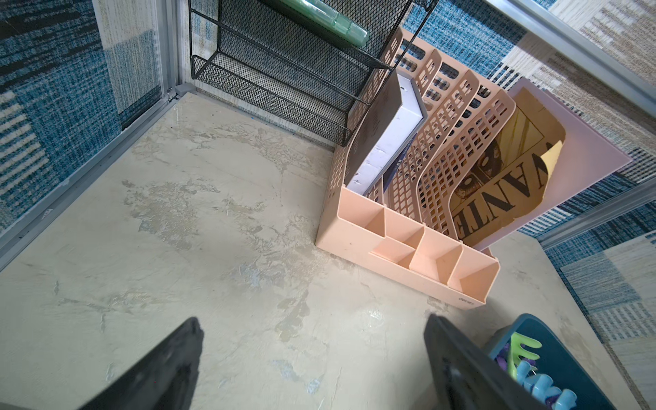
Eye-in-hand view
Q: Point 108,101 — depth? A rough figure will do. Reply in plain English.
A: Measured from the camera, point 108,101 is 40 cm away.
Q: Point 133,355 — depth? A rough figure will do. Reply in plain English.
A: Measured from the camera, point 133,355 is 24 cm away.
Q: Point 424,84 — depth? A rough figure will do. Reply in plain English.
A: Measured from the camera, point 424,84 is 42 cm away.
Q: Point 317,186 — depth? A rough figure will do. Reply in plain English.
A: Measured from the camera, point 317,186 is 50 cm away.
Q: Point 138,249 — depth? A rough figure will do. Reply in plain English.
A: Measured from the camera, point 138,249 is 30 cm away.
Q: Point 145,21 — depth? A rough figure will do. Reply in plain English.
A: Measured from the camera, point 145,21 is 42 cm away.
